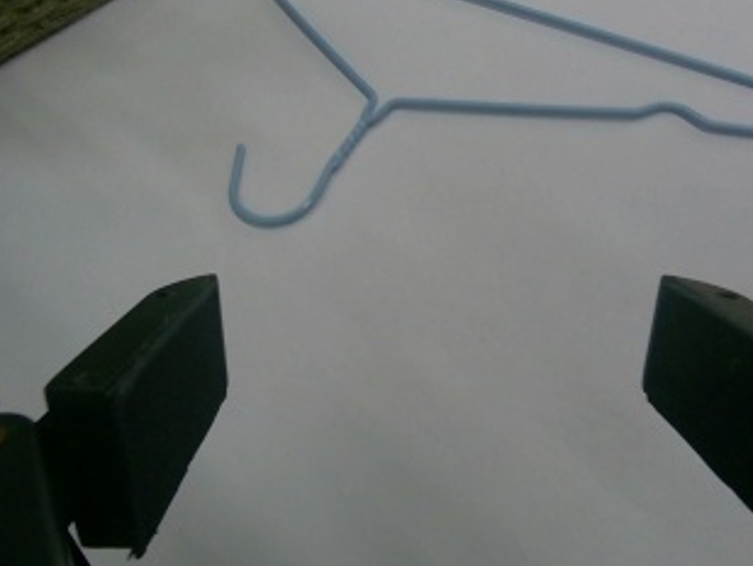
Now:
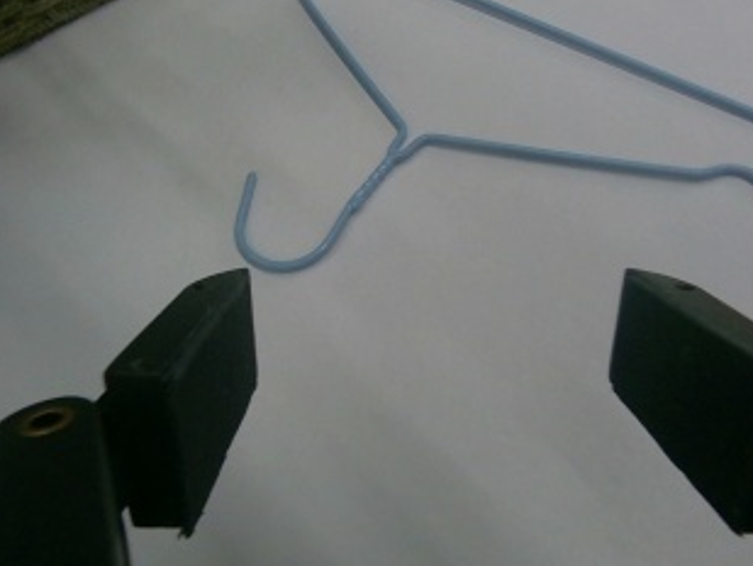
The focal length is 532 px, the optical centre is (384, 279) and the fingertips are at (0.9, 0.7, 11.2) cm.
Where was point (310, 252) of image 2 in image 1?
[298, 207]
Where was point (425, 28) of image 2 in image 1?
[386, 9]
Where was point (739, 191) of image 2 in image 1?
[672, 124]
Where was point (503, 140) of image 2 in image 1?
[463, 98]
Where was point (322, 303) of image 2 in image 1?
[312, 249]
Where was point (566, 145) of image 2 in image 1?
[518, 98]
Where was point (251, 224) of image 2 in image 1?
[243, 187]
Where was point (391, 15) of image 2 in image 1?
[354, 1]
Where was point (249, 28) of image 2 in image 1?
[228, 22]
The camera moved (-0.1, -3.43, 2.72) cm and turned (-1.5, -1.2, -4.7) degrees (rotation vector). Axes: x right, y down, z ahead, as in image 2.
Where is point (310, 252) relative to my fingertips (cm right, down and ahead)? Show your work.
Match in image 1: (298, 207)
Lens distortion: small
Corrected for the turn = (298, 207) rotated by (1.5, 1.2, 4.7) degrees = (316, 187)
Parallax in y = 187 - 252 = -65 px
Pixels from centre = 187 - 279 = -92 px
Depth = (focal length * move down - pixels from centre * move ahead) / parallax = (532 * (-3.43) - (-92) * 2.72) / (-65) = (-1824.76 - (-250.24)) / (-65) = -1574.52 / (-65) = 24.2 cm
Right of the camera = (x - centre x) * depth / focal length = (310 - 384) * 24.2 / 532 = -3.4 cm
Down from the camera = (y - centre y) * depth / focal length = (252 - 279) * 24.2 / 532 = -1.2 cm
From the fingertips = (right, down, depth) - fingertips = (-3.4, -1.2, 24.2) - (0.9, 0.7, 11.2) = (-4.3, -1.9, 13.0) cm
Between the fingers? no
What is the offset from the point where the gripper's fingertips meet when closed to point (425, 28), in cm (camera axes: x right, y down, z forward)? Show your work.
Match in image 1: (386, 9)
Lens distortion: small
Corrected for the turn = (386, 9) rotated by (1.5, 1.2, 4.7) degrees = (420, -7)
Parallax in y = -7 - 28 = -35 px
Pixels from centre = -7 - 279 = -286 px
Depth = (focal length * move down - pixels from centre * move ahead) / parallax = (532 * (-3.43) - (-286) * 2.72) / (-35) = (-1824.76 - (-777.92)) / (-35) = -1046.84 / (-35) = 29.9 cm
Right of the camera: about 2.3 cm
Down from the camera: about -14.3 cm
From the fingertips = (right, down, depth) - fingertips = (2.3, -14.3, 29.9) - (0.9, 0.7, 11.2) = (1.4, -15.0, 18.7) cm
Between the fingers? no
